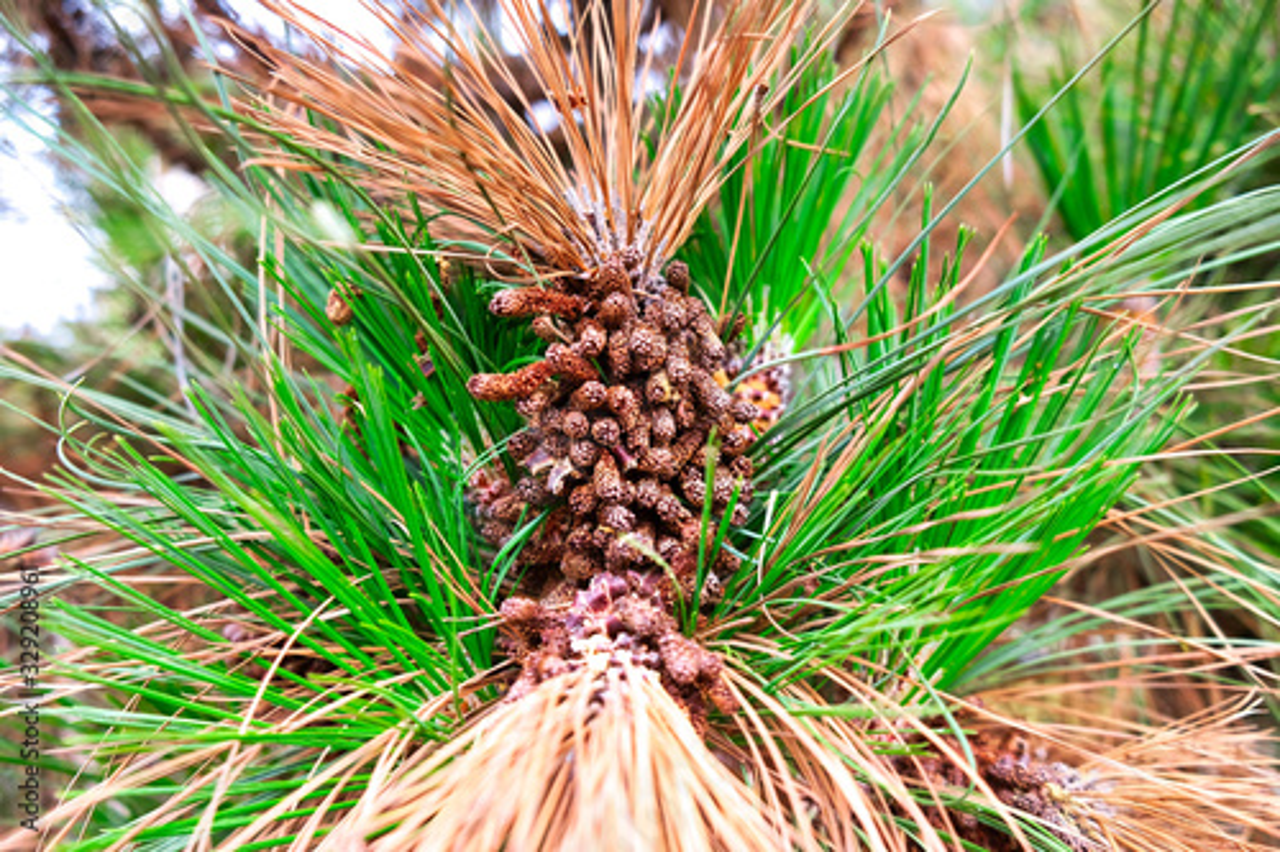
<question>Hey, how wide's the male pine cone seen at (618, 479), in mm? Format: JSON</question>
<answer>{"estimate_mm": 60}</answer>
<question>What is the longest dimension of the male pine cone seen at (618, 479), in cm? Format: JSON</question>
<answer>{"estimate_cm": 9.0}</answer>
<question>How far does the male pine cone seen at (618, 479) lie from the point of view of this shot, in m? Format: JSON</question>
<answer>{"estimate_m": 0.202}</answer>
